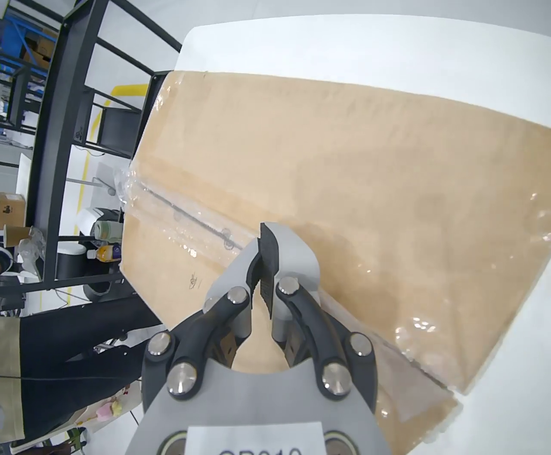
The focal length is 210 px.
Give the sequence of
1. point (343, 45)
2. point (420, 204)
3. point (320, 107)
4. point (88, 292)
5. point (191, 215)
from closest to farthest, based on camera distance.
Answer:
point (420, 204) < point (320, 107) < point (191, 215) < point (343, 45) < point (88, 292)

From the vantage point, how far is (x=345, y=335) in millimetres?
71

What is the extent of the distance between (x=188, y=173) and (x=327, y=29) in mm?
317

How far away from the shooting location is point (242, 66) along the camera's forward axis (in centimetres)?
37.4

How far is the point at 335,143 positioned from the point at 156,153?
16.3 cm

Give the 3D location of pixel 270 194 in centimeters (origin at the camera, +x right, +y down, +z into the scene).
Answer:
(-0.1, -1.9, 13.1)

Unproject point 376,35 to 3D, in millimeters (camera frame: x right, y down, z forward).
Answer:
(137, -247, 253)

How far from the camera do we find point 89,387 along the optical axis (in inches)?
22.40

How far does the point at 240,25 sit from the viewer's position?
1.241 ft

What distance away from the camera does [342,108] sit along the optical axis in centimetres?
11.8

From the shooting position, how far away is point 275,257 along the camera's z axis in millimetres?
97

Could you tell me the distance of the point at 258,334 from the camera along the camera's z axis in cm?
14.0

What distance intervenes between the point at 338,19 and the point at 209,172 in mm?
322

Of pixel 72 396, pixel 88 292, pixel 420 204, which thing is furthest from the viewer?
pixel 88 292

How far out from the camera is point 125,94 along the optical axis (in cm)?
151.4

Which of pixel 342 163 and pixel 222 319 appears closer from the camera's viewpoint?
pixel 222 319

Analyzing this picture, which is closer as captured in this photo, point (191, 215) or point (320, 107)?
point (320, 107)

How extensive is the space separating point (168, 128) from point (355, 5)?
1160mm

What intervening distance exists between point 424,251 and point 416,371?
0.06 metres

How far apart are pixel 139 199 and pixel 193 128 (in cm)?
9.3

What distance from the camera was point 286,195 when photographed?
12.6cm

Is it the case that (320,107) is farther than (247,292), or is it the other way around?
(320,107)

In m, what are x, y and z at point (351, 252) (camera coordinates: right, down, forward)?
(0.041, 0.015, 0.106)
